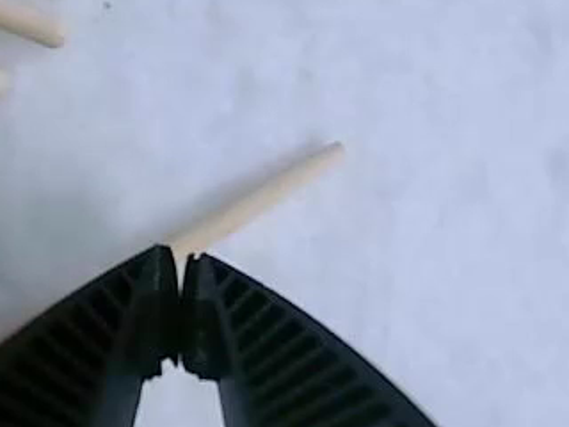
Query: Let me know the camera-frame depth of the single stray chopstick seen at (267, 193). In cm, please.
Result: around 14.4 cm
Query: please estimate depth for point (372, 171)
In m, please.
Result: around 0.155 m
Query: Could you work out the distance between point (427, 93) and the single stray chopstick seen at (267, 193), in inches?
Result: around 1.6 in
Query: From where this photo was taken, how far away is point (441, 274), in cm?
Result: around 16.0 cm
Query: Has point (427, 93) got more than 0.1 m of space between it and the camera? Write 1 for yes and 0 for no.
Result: 1
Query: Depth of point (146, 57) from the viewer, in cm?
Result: around 13.8 cm
